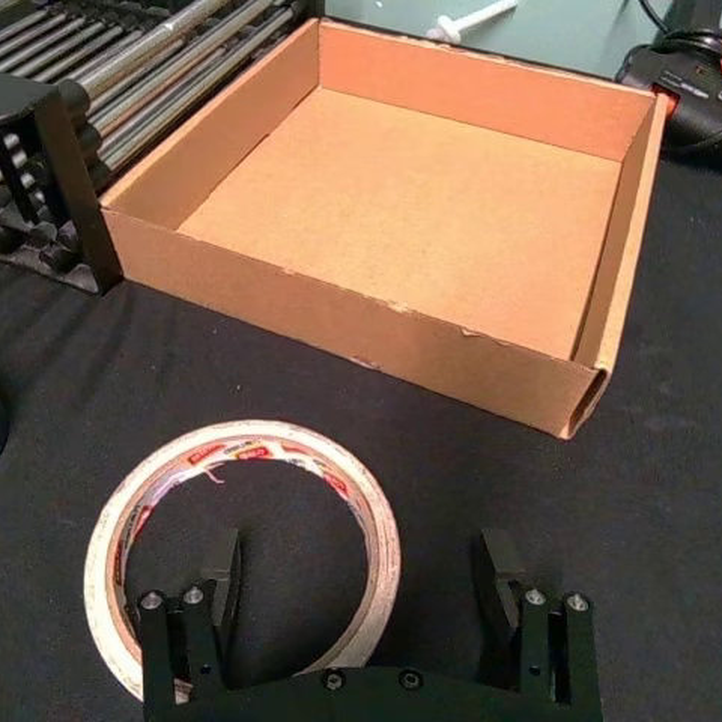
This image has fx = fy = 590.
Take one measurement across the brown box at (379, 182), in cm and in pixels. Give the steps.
Physical span ≈ 20.0 cm
Edge pixels: (196, 115), (632, 275)
Apparent span = √((632 − 196)² + (275 − 115)²) = 464 px
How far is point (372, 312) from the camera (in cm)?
20.7
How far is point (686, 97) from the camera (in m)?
0.304
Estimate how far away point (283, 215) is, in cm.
28.9
